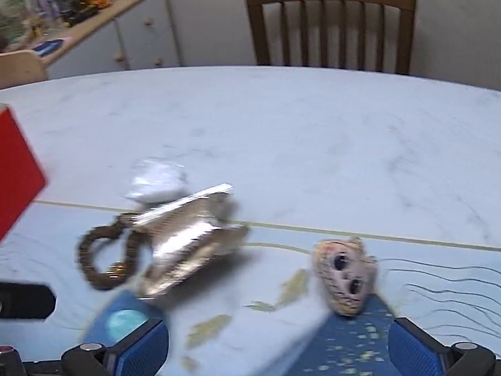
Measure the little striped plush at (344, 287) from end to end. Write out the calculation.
Real size ≈ 5.2 cm
Edges: (343, 239), (346, 316)
Size in pixels = √((346 − 343)² + (316 − 239)²) = 77 px
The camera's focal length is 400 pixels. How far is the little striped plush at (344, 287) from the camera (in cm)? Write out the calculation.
Depth = focal length × real size / size in pixels = 400 × 5.2 / 77 = 27.0 cm
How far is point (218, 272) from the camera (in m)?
0.304
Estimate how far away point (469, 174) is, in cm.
35.6
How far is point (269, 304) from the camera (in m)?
0.280
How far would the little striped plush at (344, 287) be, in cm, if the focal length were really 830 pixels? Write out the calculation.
Depth = focal length × real size / size in pixels = 830 × 5.2 / 77 = 56.1 cm
